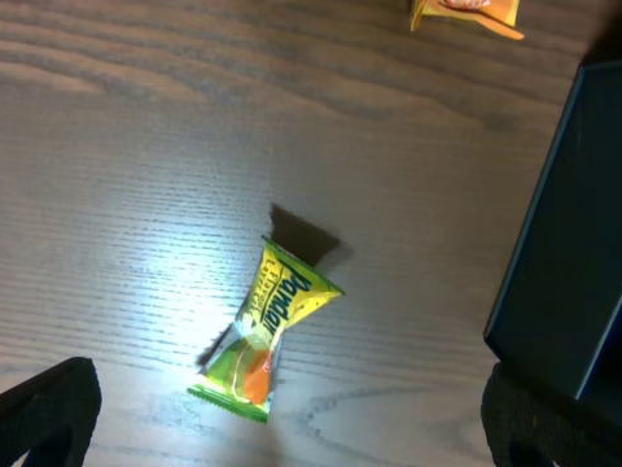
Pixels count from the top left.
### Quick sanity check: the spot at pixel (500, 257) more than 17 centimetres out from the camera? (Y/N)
Y.

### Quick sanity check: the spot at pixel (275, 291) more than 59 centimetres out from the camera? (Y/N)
N.

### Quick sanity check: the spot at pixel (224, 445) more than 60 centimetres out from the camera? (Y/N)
N.

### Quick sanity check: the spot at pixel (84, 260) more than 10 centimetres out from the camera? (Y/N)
Y.

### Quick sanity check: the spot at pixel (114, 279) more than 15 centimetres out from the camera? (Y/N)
Y.

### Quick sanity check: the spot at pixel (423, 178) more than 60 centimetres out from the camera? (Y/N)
N.

